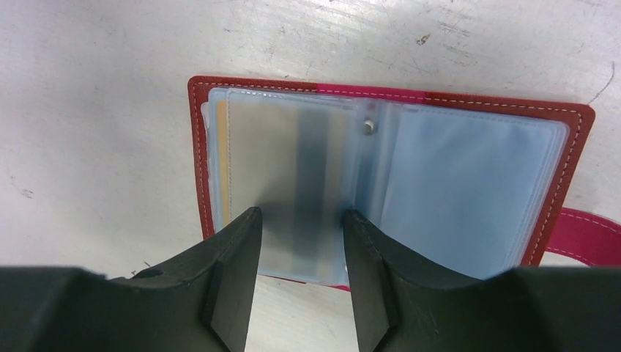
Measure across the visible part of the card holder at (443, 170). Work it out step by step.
Real size: about 14.9 cm
Edges: (209, 181), (541, 205)
Size in the image = sqrt((541 - 209)^2 + (205 - 181)^2) = 333 px
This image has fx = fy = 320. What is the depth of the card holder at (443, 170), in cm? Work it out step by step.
Distance from the camera = focal length * real size / size in the image = 320 * 14.9 / 333 = 14.3 cm
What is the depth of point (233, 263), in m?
0.091
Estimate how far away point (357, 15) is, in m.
0.121
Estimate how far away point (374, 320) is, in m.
0.082
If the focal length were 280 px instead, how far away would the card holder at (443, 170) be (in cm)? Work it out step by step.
Distance from the camera = focal length * real size / size in the image = 280 * 14.9 / 333 = 12.5 cm
